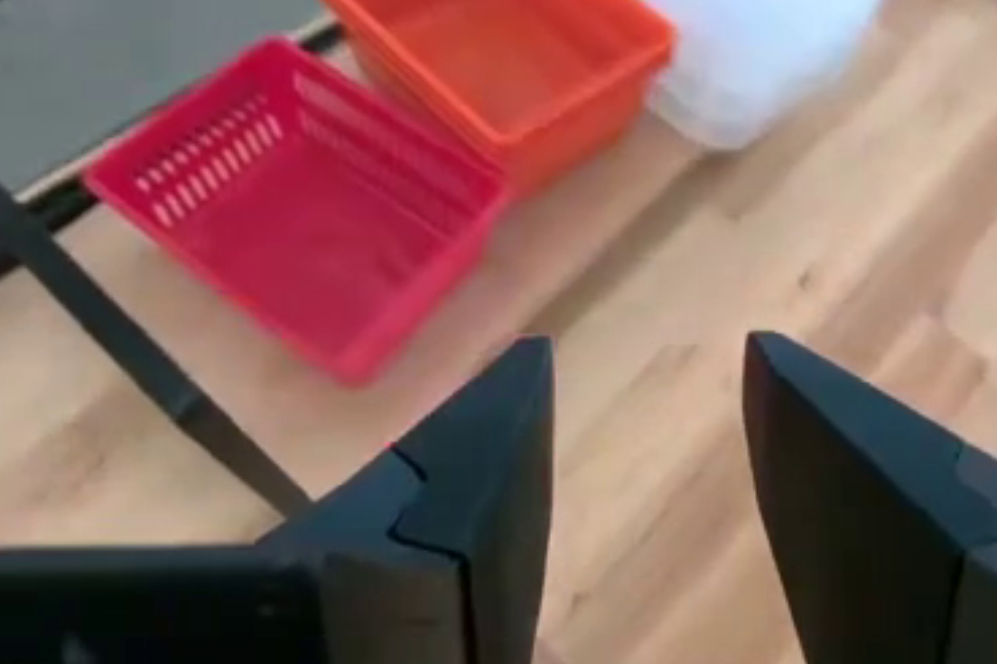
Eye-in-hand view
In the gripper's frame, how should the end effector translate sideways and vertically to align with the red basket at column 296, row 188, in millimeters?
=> left 150 mm; down 82 mm
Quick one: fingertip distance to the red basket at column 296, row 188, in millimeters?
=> 374 mm
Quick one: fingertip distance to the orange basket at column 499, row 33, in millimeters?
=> 406 mm
